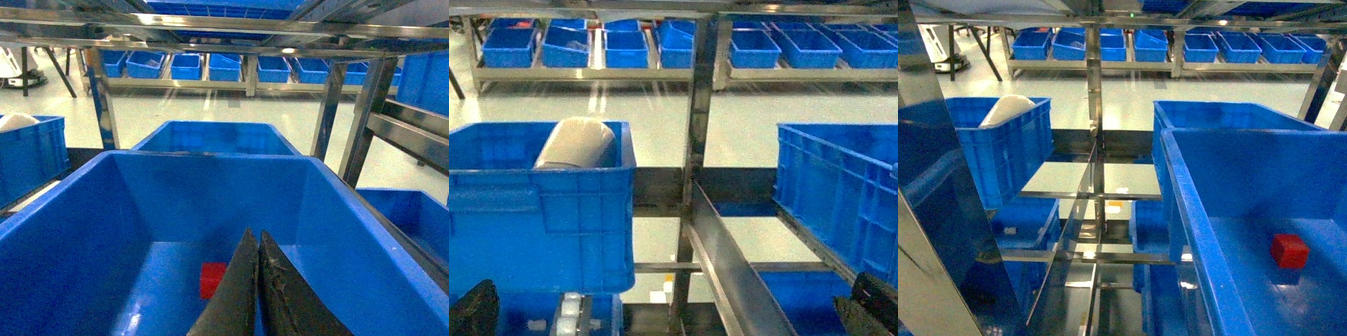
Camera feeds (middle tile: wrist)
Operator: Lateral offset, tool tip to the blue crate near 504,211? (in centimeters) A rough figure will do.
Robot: 16 to the left
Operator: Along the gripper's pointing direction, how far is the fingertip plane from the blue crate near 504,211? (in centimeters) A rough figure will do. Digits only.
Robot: 33
